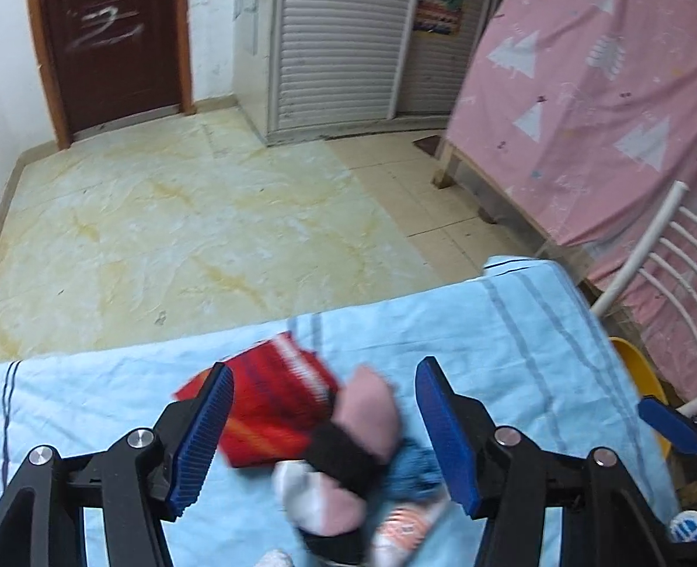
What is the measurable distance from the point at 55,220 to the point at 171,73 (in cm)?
110.4

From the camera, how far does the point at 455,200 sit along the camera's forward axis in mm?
1677

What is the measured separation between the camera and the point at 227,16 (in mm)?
1537

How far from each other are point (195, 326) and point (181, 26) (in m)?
1.669

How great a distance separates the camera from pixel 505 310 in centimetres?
26.6

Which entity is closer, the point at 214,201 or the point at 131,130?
the point at 214,201

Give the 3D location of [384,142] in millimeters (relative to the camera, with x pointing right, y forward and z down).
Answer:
(213, 1924, -794)

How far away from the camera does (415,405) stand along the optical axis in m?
0.209

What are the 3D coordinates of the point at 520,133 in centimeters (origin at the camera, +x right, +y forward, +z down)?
(68.0, 119.8, -57.6)

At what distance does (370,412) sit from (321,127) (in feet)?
6.097

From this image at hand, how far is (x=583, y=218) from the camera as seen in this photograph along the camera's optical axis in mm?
1095

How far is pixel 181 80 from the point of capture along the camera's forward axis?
1.708 meters

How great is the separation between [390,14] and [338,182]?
93.5 cm

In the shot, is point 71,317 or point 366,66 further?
point 366,66

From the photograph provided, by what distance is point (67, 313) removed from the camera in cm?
97.0

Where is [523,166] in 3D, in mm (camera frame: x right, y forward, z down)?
(694, 1239, -453)

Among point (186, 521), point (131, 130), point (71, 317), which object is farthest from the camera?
point (131, 130)

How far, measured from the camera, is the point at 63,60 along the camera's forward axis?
121.1 centimetres

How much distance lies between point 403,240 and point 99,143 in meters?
1.791

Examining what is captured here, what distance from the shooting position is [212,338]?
0.215m

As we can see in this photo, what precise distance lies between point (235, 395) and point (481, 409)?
0.423ft

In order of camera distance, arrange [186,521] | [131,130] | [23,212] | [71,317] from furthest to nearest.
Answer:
[131,130], [23,212], [71,317], [186,521]

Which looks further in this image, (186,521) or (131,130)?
(131,130)
